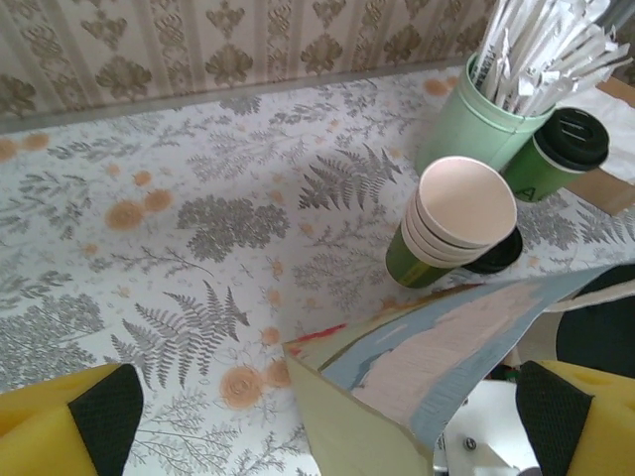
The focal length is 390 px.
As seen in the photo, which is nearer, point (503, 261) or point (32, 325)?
point (32, 325)

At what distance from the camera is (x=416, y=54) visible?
0.657m

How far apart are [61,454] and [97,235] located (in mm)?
421

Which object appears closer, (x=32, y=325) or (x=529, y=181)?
(x=32, y=325)

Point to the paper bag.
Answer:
[397, 377]

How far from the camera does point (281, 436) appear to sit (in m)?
0.368

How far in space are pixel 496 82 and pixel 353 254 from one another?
9.27 inches

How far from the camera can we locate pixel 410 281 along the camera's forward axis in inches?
16.69

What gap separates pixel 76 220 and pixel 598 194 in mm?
679

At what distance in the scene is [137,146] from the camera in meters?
0.496

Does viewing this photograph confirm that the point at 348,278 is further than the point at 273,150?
No

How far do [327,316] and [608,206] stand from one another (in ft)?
1.442

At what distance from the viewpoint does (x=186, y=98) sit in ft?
1.811

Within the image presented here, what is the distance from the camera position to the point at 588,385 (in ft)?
0.248

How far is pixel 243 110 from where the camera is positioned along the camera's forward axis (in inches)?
21.54

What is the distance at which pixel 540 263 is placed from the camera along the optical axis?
499 mm

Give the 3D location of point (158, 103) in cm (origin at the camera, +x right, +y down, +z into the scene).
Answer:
(-22.9, -19.0, 54.1)

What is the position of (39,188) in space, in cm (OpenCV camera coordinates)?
(-33.1, -5.8, 45.0)
